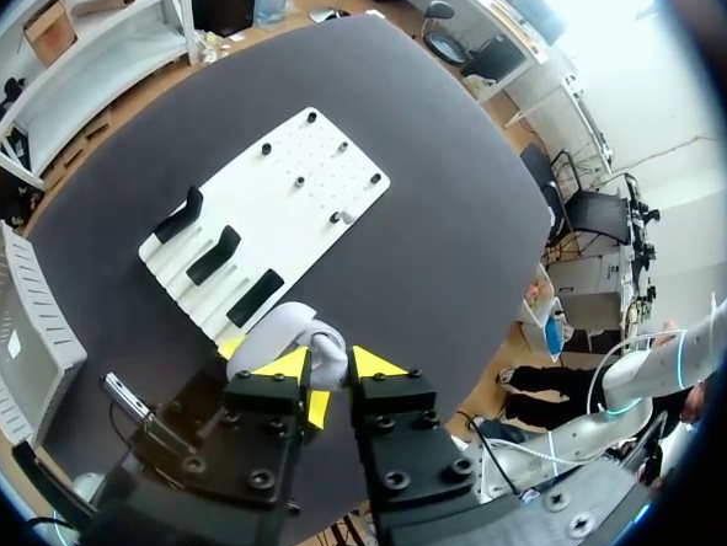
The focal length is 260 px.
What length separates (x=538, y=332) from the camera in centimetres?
129.6

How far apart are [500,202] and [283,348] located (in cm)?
48.6

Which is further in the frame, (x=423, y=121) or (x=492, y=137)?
(x=492, y=137)

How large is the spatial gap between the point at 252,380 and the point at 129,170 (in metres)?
0.335

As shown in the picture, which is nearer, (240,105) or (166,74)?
(240,105)

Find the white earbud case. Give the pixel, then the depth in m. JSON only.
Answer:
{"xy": [282, 337], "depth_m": 0.093}

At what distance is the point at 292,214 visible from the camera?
0.286 m

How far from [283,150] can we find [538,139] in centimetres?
266.9

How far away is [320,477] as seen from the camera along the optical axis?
0.277 meters

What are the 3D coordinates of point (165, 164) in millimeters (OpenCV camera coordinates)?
(-243, -133, 232)

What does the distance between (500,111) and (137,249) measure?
241.7cm

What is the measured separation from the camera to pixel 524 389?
119.4 centimetres

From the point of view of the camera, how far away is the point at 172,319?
0.759ft

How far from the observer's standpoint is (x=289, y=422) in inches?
2.68

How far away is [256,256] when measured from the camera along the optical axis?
26.8 cm

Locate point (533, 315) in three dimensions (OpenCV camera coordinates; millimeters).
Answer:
(959, 250, 1225)

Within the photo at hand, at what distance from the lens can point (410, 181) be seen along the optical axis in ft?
1.181
